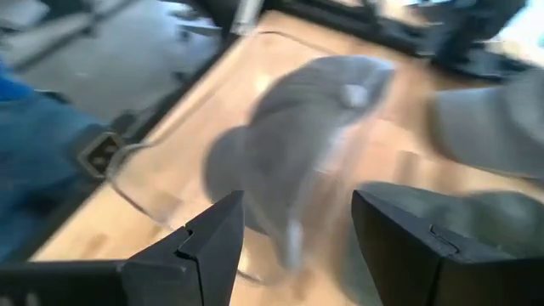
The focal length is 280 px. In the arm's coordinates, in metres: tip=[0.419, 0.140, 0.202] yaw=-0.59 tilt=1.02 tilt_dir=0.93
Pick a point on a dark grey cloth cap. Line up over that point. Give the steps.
Dark grey cloth cap: at (488, 119)
Spot straight below the gripper: (272, 297)
Offset right in the image ≈ 0.293 m
Offset up in the image ≈ 0.215 m
Image right, in the arm's axes = (cos(yaw), sin(yaw)) = (cos(-0.59), sin(-0.59)) = (0.831, -0.556)
Image up, in the arm's axes = (-sin(yaw), cos(yaw)) = (0.556, 0.831)
Move = offset right · image right + offset up · image up = 0.293 · (0.831, -0.556) + 0.215 · (0.556, 0.831) = (0.363, 0.016) m
Goal = tip + move = (0.419, 0.140) + (0.363, 0.016) = (0.782, 0.156) m
Distance to move = √(0.363² + 0.016²) = 0.363 m
Lined up before the move (within 0.02 m)? 0.363 ≥ 0.02, so no
